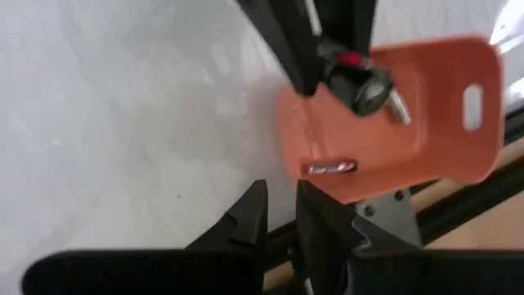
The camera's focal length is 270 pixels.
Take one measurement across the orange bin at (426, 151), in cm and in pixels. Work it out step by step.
Real size ≈ 15.6 cm
Edge pixels: (280, 138), (501, 103)
Apparent size = √((501 - 280)² + (138 - 103)²) = 224 px
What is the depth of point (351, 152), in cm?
23.2
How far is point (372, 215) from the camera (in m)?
0.220
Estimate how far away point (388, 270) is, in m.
0.049
